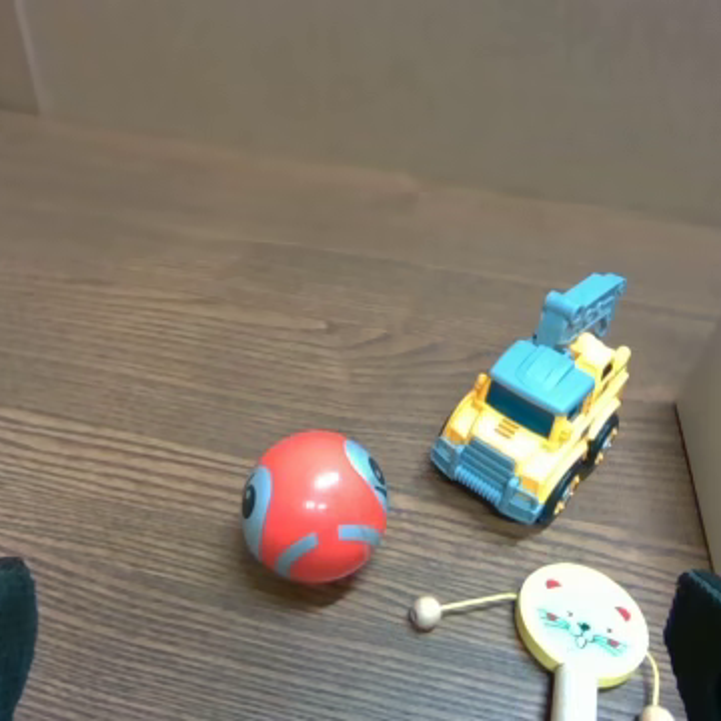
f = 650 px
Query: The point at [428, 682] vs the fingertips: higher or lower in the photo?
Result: In the photo, the point at [428, 682] appears lower than the fingertips.
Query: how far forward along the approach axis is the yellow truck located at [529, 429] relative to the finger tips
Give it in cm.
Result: Roughly 17.1cm.
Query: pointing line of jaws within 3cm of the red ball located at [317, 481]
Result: No.
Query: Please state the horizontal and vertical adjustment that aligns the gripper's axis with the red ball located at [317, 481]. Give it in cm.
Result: It's 1.4cm to the left and 7.2cm down.
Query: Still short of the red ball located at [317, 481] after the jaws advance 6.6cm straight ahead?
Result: Yes.
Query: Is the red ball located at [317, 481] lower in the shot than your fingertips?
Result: No.
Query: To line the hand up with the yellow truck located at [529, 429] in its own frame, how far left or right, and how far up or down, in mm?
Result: Shift 76mm to the right and 79mm down.
